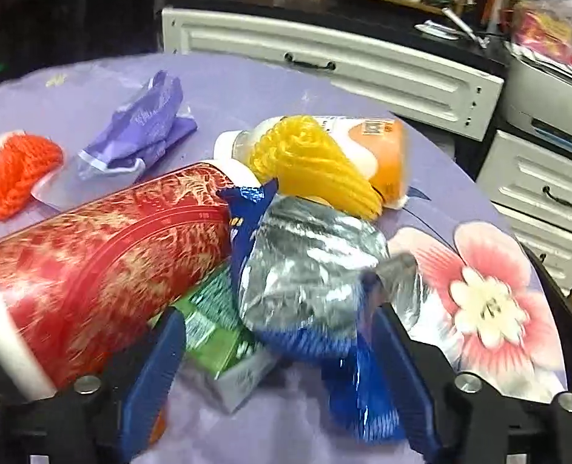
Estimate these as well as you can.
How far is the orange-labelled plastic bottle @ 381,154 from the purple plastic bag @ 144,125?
Approximately 16.7 cm.
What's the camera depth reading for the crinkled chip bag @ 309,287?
The camera is 13.5 cm from the crinkled chip bag @ 309,287.
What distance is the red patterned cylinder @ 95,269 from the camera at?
I'd say 13.7 cm.
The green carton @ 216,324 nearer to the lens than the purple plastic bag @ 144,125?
Yes.
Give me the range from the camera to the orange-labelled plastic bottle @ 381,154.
22.1 cm.
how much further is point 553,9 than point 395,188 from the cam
Something like 26.6 cm.
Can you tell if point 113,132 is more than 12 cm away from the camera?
Yes.
